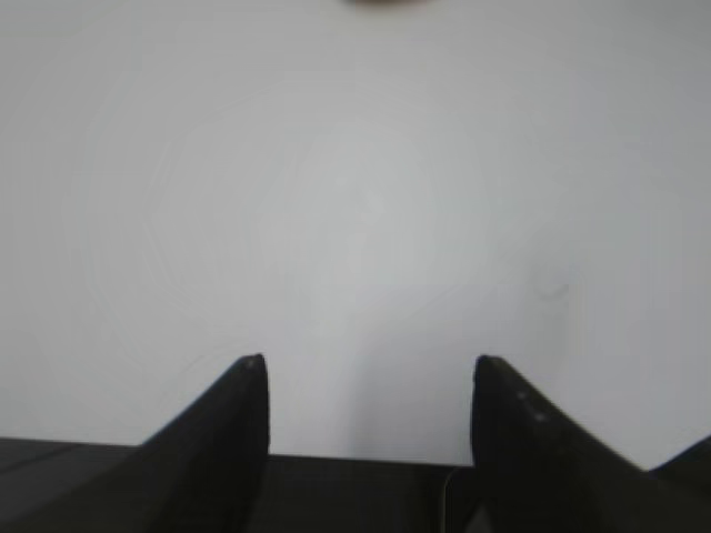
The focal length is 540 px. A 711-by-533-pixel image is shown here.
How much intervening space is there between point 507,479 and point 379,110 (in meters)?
0.220

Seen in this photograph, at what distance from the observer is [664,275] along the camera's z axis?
26.3 centimetres

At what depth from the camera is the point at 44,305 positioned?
26.7cm

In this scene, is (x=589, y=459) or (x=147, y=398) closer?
(x=589, y=459)

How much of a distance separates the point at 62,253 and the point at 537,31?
0.268 m

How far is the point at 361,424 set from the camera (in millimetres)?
251

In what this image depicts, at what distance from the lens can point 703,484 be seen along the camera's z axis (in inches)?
9.37

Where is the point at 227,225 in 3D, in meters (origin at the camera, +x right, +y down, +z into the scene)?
(-0.064, -0.011, 0.273)

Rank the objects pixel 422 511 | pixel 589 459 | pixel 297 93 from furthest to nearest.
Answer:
pixel 297 93 > pixel 422 511 > pixel 589 459

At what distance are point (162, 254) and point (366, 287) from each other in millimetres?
102

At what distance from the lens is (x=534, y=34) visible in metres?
0.291

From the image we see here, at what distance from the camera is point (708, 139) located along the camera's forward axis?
10.91 inches

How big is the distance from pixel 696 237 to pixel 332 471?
205 mm

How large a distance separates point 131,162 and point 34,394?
120mm

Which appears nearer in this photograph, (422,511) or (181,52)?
(422,511)

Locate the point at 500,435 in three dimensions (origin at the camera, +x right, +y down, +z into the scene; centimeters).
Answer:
(2.6, 3.4, 9.8)

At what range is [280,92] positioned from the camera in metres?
0.288

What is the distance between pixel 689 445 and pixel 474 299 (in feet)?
0.370

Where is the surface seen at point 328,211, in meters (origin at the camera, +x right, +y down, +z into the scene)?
(-0.014, -0.019, 0.274)

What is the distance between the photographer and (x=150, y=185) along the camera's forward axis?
0.279 meters

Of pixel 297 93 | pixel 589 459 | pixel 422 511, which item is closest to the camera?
pixel 589 459

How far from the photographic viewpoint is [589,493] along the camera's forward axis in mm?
70

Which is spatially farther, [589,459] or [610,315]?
[610,315]
